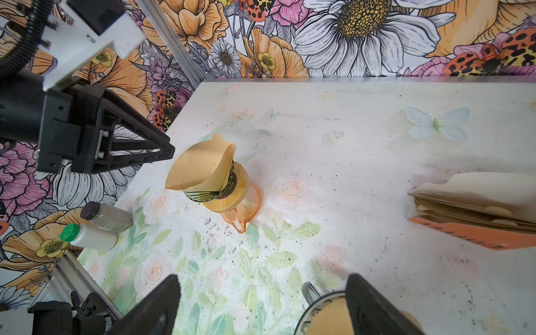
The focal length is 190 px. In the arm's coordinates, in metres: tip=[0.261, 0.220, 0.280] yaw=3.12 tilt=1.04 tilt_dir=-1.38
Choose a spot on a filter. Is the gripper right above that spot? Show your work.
Filter: at (200, 168)
Where the gripper would land: (315, 292)
Offset right in the picture: about -0.155 m
Offset up in the picture: about 0.173 m
Picture right, in the arm's axes = (cos(yaw), sin(yaw)) = (cos(3.12), sin(3.12)) = (-1.000, 0.022)
Picture up, in the arm's axes = (-sin(yaw), cos(yaw)) = (-0.022, -1.000)
Move = offset right * picture right + offset up * picture up = -0.155 * (-1.000, 0.022) + 0.173 * (-0.022, -1.000) = (0.151, -0.176) m
New position = tip + move = (0.261, 0.220) + (0.151, -0.176) = (0.412, 0.044) m
Distance to move = sqrt(0.151^2 + (-0.176)^2) = 0.232 m
Lined up (within 0.02 m)? 0.232 >= 0.02, so no
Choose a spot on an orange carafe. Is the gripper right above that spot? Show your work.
Orange carafe: at (246, 208)
Where the gripper would land: (315, 292)
Offset right in the picture: about -0.119 m
Offset up in the picture: about 0.144 m
Picture right, in the arm's axes = (cos(yaw), sin(yaw)) = (cos(3.12), sin(3.12)) = (-1.000, 0.022)
Picture up, in the arm's axes = (-sin(yaw), cos(yaw)) = (-0.022, -1.000)
Move = offset right * picture right + offset up * picture up = -0.119 * (-1.000, 0.022) + 0.144 * (-0.022, -1.000) = (0.116, -0.147) m
New position = tip + move = (0.261, 0.220) + (0.116, -0.147) = (0.377, 0.073) m
Distance to move = sqrt(0.116^2 + (-0.147)^2) = 0.187 m
Lined up (within 0.02 m)? 0.187 >= 0.02, so no
